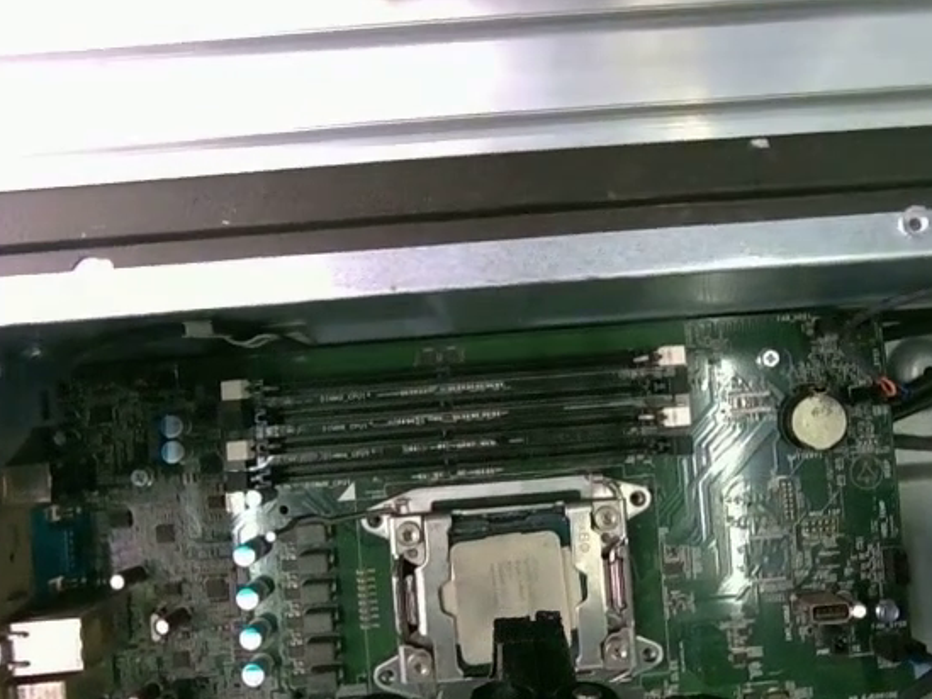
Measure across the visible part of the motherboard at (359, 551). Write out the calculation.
Real span ~ 30.4 cm
Opposite edges: (33, 560), (899, 537)
Span in pixels = sqrt((899 - 33)**2 + (560 - 537)**2) = 866 px
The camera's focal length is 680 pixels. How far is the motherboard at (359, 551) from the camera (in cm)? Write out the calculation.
Depth = focal length * real span / span in pixels = 680 * 30.4 / 866 = 23.9 cm
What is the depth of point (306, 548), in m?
0.24
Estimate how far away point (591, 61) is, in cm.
27.0
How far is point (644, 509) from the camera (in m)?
0.24
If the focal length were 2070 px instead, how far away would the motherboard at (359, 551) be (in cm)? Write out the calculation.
Depth = focal length * real span / span in pixels = 2070 * 30.4 / 866 = 72.7 cm
